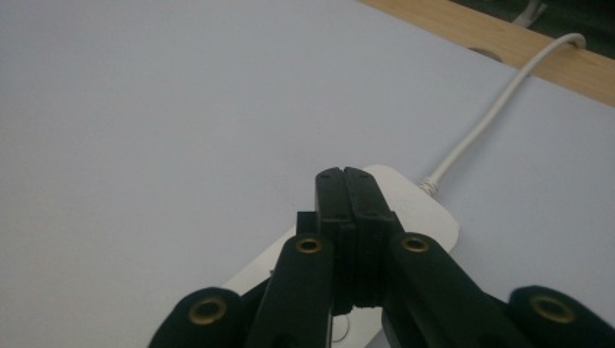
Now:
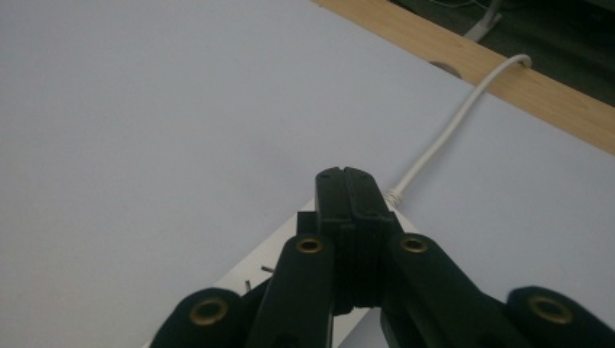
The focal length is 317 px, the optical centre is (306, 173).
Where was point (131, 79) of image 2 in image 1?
[165, 76]
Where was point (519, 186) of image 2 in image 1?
[574, 174]
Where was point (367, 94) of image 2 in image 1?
[400, 83]
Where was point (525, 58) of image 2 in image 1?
[578, 38]
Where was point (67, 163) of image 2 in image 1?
[106, 155]
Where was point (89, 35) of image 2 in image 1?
[128, 38]
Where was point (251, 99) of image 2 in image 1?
[280, 91]
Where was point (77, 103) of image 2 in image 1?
[116, 100]
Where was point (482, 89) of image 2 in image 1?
[526, 72]
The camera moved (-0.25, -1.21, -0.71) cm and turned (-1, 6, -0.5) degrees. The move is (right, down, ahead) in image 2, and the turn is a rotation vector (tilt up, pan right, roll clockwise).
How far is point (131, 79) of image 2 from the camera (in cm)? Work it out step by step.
Same point in image 1: (165, 76)
Lens distortion: small
Corrected for the turn = (165, 76) rotated by (1, -6, 0.5) degrees = (123, 63)
Parallax in y = 63 − 79 = -16 px
Pixels from centre = 63 − 173 = -110 px
Depth = (focal length × move down − pixels from centre × move ahead) ÷ parallax = (317 × (-1.21) − (-110) × (-0.71)) ÷ (-16) = (-383.57 − 78.1) ÷ (-16) = -461.67 ÷ (-16) = 28.9 cm
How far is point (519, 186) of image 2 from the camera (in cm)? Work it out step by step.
Same point in image 1: (574, 174)
Lens distortion: small
Corrected for the turn = (574, 174) rotated by (1, -6, 0.5) degrees = (522, 171)
Parallax in y = 171 − 186 = -15 px
Pixels from centre = 171 − 173 = -2 px
Depth = (focal length × move down − pixels from centre × move ahead) ÷ parallax = (317 × (-1.21) − (-2) × (-0.71)) ÷ (-15) = (-383.57 − 1.42) ÷ (-15) = -384.99 ÷ (-15) = 25.7 cm
